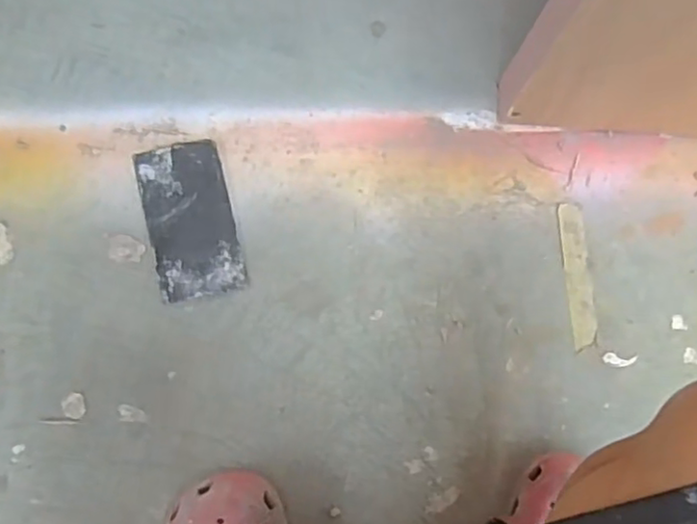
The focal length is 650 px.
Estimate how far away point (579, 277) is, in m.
0.620
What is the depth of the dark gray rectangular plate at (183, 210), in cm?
59.2
